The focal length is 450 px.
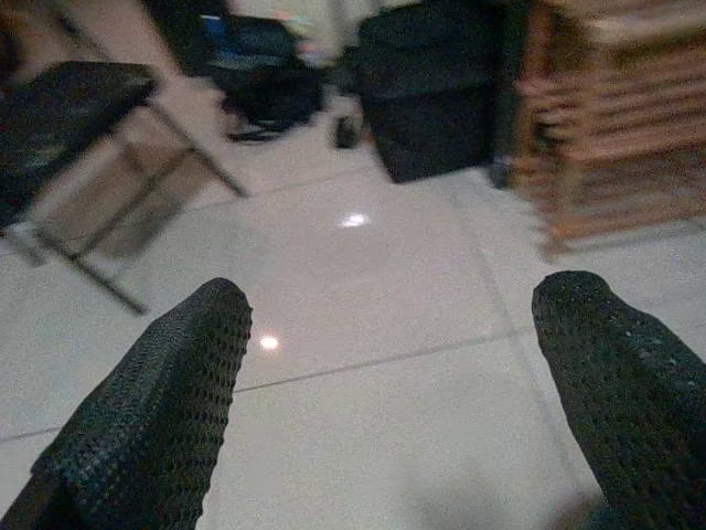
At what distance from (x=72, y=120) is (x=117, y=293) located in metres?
0.331

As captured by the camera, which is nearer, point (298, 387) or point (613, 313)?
point (613, 313)

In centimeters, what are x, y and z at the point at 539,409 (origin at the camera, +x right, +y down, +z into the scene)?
(29.0, 22.8, 71.1)

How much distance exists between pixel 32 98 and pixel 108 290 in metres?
0.417

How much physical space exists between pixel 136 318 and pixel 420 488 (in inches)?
25.39

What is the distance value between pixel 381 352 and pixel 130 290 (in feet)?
1.855

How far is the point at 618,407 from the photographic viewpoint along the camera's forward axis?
0.225 feet

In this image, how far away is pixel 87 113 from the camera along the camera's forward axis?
0.820 m

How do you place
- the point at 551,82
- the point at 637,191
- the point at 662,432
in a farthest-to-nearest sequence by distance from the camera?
the point at 637,191
the point at 551,82
the point at 662,432

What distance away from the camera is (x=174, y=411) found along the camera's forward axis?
0.208ft

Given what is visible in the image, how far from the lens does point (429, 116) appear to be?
919 mm

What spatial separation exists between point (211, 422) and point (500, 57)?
0.901m

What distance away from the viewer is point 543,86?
0.773 meters

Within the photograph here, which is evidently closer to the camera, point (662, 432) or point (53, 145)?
point (662, 432)

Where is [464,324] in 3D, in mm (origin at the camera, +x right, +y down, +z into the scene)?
(195, 107, 817)

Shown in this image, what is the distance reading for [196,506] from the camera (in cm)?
6.9

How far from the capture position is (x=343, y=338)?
0.832m

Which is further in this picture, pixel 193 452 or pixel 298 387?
pixel 298 387

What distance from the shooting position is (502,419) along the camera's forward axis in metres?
0.710

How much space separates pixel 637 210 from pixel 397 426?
0.633 metres

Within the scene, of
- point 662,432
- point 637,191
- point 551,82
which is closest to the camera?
point 662,432

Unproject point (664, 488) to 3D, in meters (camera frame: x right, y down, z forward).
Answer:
(0.041, 0.030, 0.060)

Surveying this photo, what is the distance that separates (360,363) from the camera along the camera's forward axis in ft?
2.628
